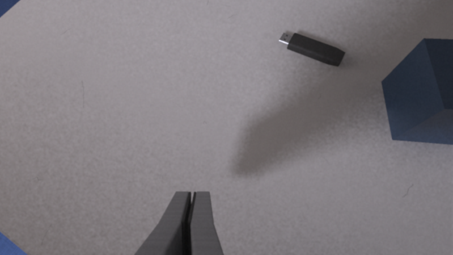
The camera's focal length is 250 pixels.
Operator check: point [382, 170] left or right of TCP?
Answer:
To reach point [382, 170], the hand has to go right.
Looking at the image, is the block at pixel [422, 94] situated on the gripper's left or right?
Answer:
Relative to the end effector, the block at pixel [422, 94] falls on the right.
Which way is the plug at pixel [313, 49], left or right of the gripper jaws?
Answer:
With respect to the fingers, the plug at pixel [313, 49] is located on the right.
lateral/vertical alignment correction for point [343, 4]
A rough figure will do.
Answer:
The horizontal and vertical correction to target point [343, 4] is 10 centimeters right and 11 centimeters up.
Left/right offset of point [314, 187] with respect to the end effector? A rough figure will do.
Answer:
Lining my fingers up with point [314, 187] takes a sideways move of 6 centimeters right.
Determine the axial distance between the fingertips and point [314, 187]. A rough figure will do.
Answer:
Depth-wise, along the approach, point [314, 187] lies in front of the fingers by 3 centimeters.
